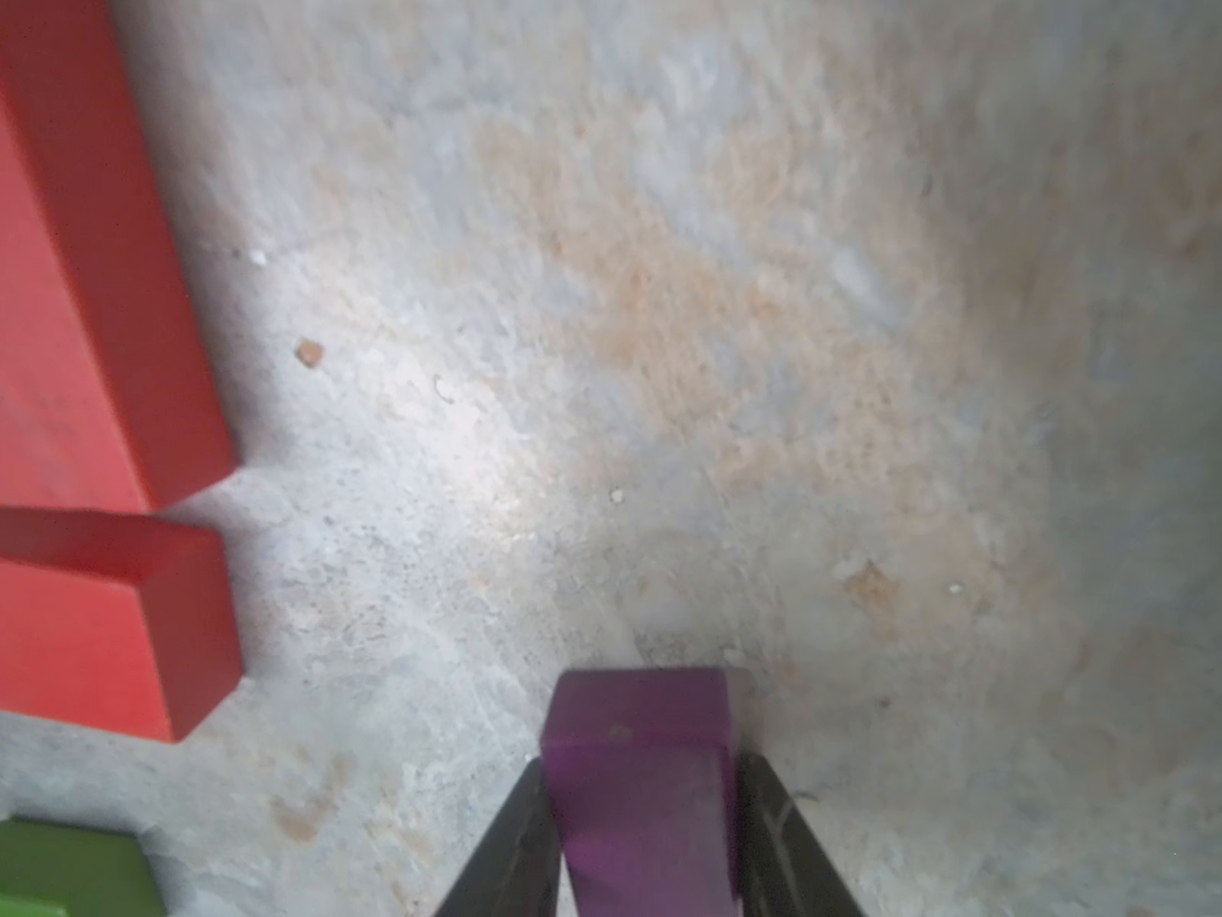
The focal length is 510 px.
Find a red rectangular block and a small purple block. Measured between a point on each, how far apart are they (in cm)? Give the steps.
Red rectangular block: at (78, 418), depth ≈ 6.5 cm
Small purple block: at (638, 743), depth ≈ 7.8 cm
Gap in the image plane ≈ 8.4 cm
Depth gap = 7.8 - 6.5 = 1.3 cm
Straight-line distance = √(gap in the image plane² + depth gap²) = √(8.4² + 1.3²) = 8.5 cm
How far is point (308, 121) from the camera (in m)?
0.07
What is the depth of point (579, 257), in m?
0.07
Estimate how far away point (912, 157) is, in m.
0.06
